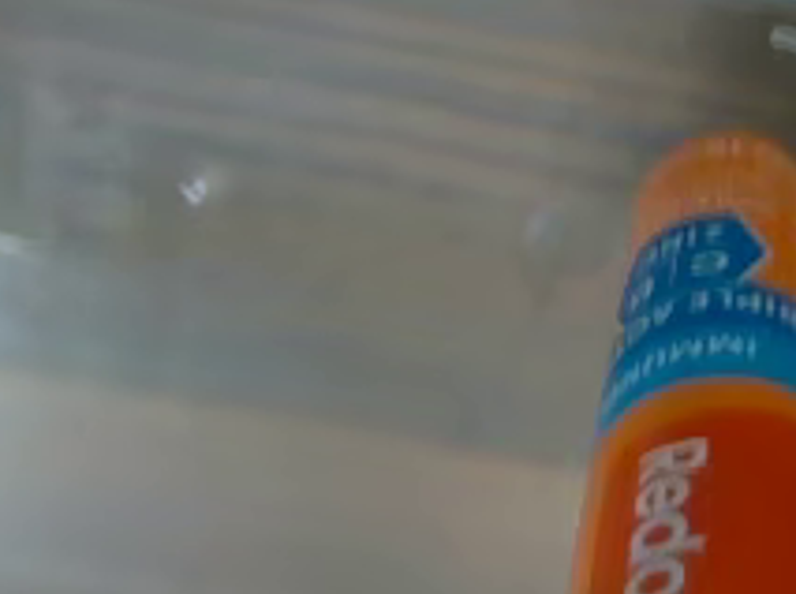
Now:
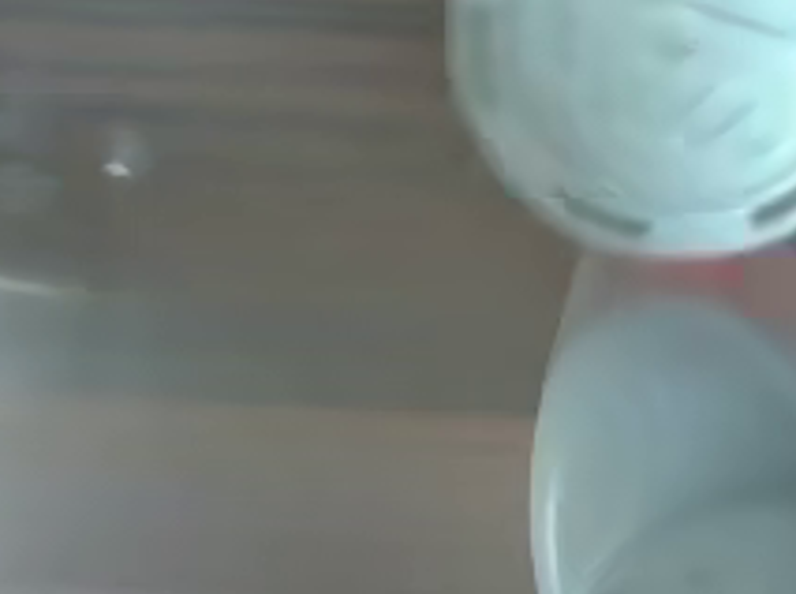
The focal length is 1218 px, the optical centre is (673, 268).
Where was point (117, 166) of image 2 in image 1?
[195, 191]
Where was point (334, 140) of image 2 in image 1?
[398, 196]
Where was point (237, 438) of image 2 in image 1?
[266, 450]
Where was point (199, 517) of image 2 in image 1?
[220, 517]
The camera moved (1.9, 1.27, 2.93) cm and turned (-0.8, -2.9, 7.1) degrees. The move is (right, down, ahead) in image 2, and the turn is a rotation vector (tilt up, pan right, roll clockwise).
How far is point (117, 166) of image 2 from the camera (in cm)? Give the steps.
Match in image 1: (195, 191)
Lens distortion: small
Without the rotation = (195, 191) rotated by (0.8, 2.9, -7.1) degrees = (258, 230)
Disparity in x = 258 - 117 = 141 px
Pixels from centre = 258 - 673 = -415 px
Depth = (focal length * move right - pixels from centre * move ahead) / disparity = (1218 * 1.9 - (-415) * 2.93) / 141 = (2314.2 - (-1215.95)) / 141 = 3530.15 / 141 = 25.0 cm
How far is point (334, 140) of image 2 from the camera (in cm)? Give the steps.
Match in image 1: (398, 196)
Lens distortion: small
Without the rotation = (398, 196) rotated by (0.8, 2.9, -7.1) degrees = (454, 210)
Disparity in x = 454 - 334 = 120 px
Pixels from centre = 454 - 673 = -219 px
Depth = (focal length * move right - pixels from centre * move ahead) / disparity = (1218 * 1.9 - (-219) * 2.93) / 120 = (2314.2 - (-641.67)) / 120 = 2955.87 / 120 = 24.6 cm
